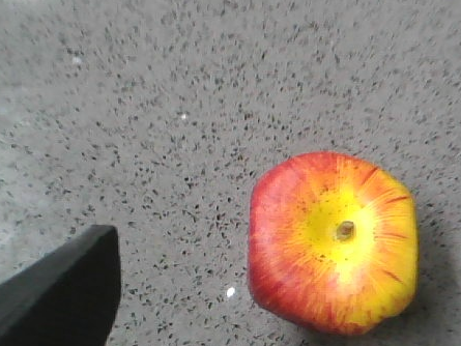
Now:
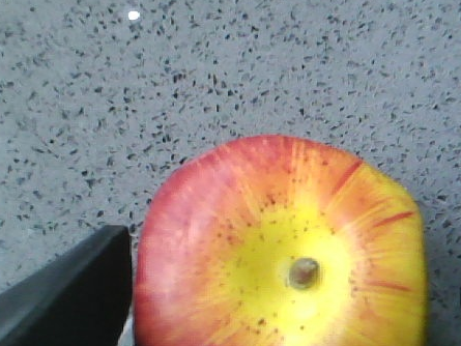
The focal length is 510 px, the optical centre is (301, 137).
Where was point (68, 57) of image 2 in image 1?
[174, 100]
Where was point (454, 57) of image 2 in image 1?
[440, 107]
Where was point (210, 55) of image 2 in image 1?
[270, 101]
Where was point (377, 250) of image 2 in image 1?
[388, 215]
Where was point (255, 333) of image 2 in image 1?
[319, 261]
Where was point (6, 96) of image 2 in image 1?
[133, 126]
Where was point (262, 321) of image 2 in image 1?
[323, 255]
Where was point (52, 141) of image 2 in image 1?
[164, 157]
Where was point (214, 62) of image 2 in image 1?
[272, 106]
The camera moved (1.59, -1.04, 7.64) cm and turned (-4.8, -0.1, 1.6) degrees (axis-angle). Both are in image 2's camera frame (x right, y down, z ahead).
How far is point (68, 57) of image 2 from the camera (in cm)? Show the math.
Same point in image 1: (174, 100)
Lens distortion: small
Corrected for the turn = (174, 100) rotated by (4.8, 0.1, -1.6) degrees = (172, 60)
Disparity in x = 172 - 68 = 104 px
Pixels from centre = 172 - 301 = -129 px
Depth = (focal length * move right - pixels from centre * move ahead) / disparity = (510 * 1.59 - (-129) * 7.64) / 104 = (810.9 - (-985.56)) / 104 = 1796.46 / 104 = 17.3 cm
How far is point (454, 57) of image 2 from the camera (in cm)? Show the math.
Same point in image 1: (440, 107)
Lens distortion: small
Corrected for the turn = (440, 107) rotated by (4.8, 0.1, -1.6) degrees = (441, 60)
Disparity in x = 441 - 454 = -13 px
Pixels from centre = 441 - 301 = 140 px
Depth = (focal length * move right - pixels from centre * move ahead) / disparity = (510 * 1.59 - 140 * 7.64) / (-13) = (810.9 - 1069.6) / (-13) = -258.7 / (-13) = 19.9 cm
